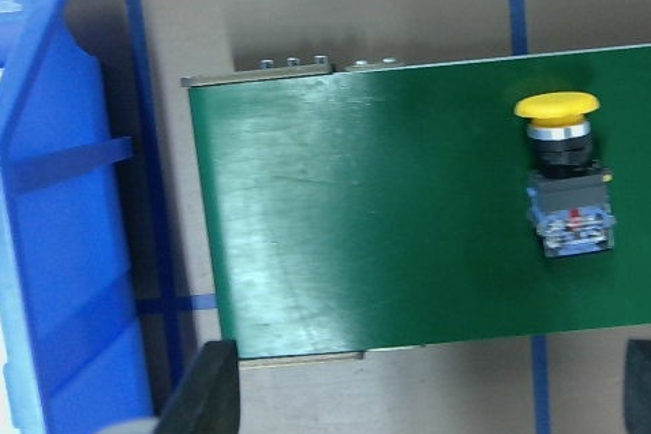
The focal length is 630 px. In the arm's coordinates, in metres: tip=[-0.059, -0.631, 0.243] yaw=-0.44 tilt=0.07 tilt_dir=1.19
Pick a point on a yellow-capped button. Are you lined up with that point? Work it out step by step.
Yellow-capped button: at (562, 108)
Spot straight below the gripper: (416, 219)
Offset right in the image ≈ 0.075 m
Offset up in the image ≈ 0.057 m
Image right, in the arm's axes = (cos(yaw), sin(yaw)) = (cos(-0.44), sin(-0.44)) = (0.905, -0.426)
Image up, in the arm's axes = (-sin(yaw), cos(yaw)) = (0.426, 0.905)
Move = offset right × image right + offset up × image up = 0.075 × (0.905, -0.426) + 0.057 × (0.426, 0.905) = (0.092, 0.020) m
New position = tip + move = (-0.059, -0.631) + (0.092, 0.020) = (0.033, -0.611) m
Distance to move = √(0.092² + 0.020²) = 0.094 m
Lined up (within 0.02 m)? 0.094 ≥ 0.02, so no
